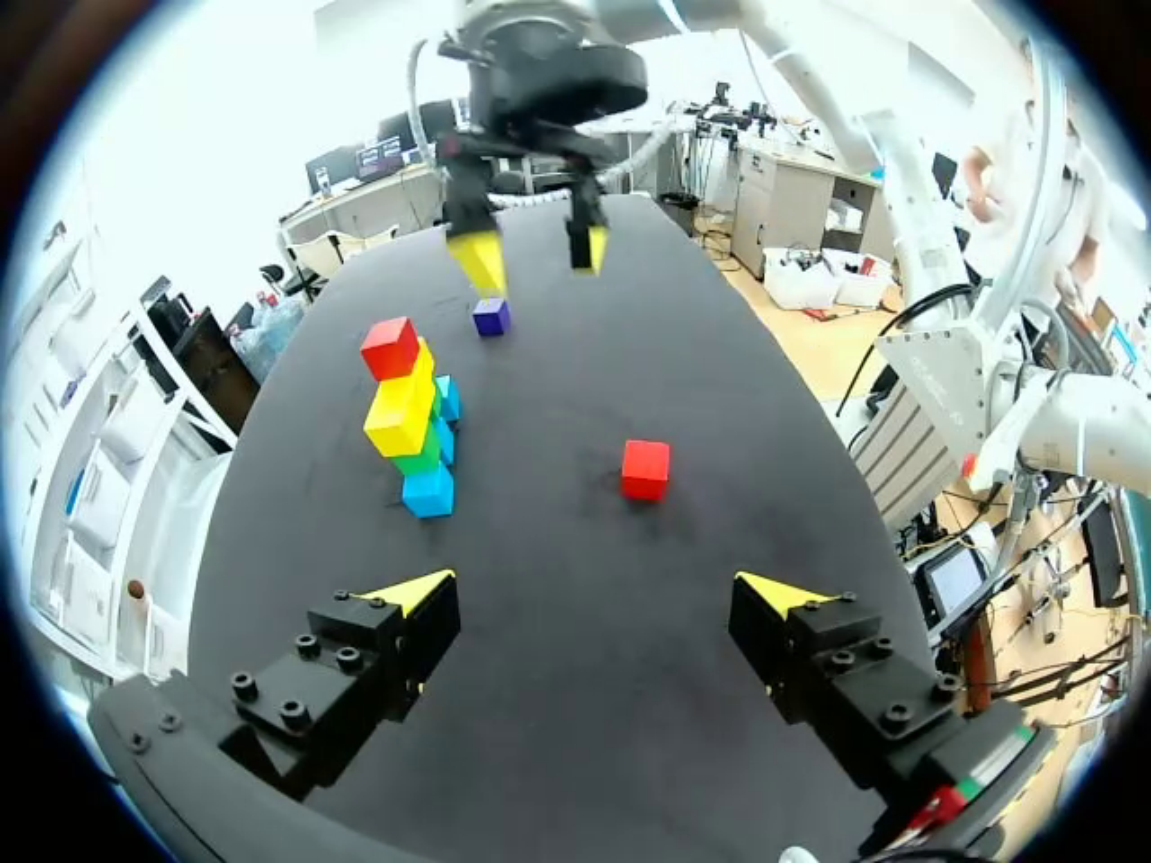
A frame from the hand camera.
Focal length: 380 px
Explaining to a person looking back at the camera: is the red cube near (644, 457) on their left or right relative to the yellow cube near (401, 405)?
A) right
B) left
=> B
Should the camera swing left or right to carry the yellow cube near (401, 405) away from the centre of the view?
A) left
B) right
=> B
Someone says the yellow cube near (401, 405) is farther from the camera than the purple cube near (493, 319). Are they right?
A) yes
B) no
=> B
